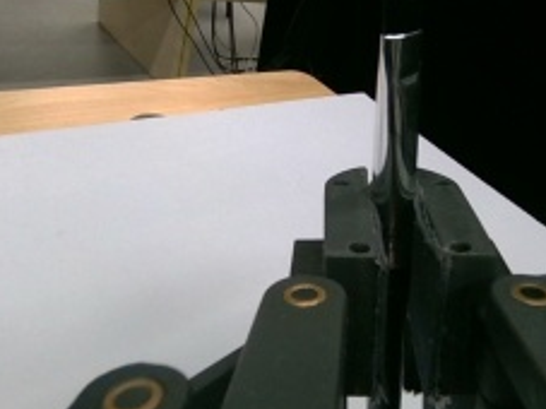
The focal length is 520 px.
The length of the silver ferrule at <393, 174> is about 3.7cm.
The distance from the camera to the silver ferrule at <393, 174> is 9.1cm.
